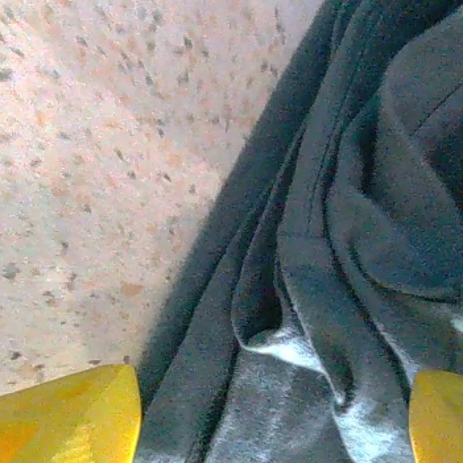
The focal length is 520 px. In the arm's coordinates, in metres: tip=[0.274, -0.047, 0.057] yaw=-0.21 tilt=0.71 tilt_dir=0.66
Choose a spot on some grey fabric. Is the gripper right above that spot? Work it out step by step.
Grey fabric: at (340, 257)
Spot straight below the gripper: (196, 351)
Offset right in the picture ~ 0.027 m
Offset up in the picture ~ 0.023 m
Picture right, in the arm's axes = (cos(yaw), sin(yaw)) = (cos(-0.21), sin(-0.21)) = (0.978, -0.208)
Picture up, in the arm's axes = (-sin(yaw), cos(yaw)) = (0.208, 0.978)
Move = offset right * picture right + offset up * picture up = 0.027 * (0.978, -0.208) + 0.023 * (0.208, 0.978) = (0.031, 0.017) m
Goal = tip + move = (0.274, -0.047) + (0.031, 0.017) = (0.305, -0.030) m
Distance to move = sqrt(0.031**2 + 0.017**2) = 0.035 m
Lined up (within 0.02 m)? 0.035 >= 0.02, so no
